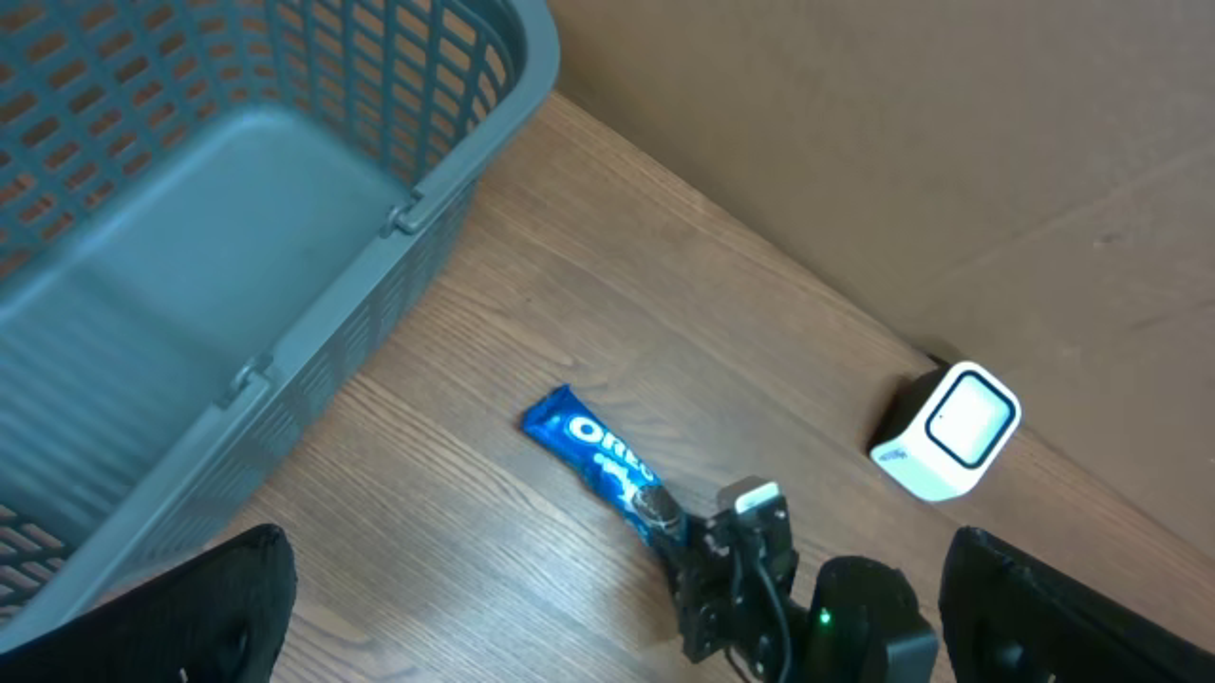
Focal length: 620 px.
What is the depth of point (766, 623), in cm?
42.2
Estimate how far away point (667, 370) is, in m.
0.614
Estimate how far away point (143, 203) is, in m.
0.505
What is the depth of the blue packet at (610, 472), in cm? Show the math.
Actual size: about 15.8 cm
Endpoints: (541, 403), (672, 534)
Size in pixels = sqrt((672 - 541)^2 + (534 - 403)^2) = 185 px
Distance from the camera = focal length * actual size / size in pixels = 620 * 15.8 / 185 = 53.0 cm
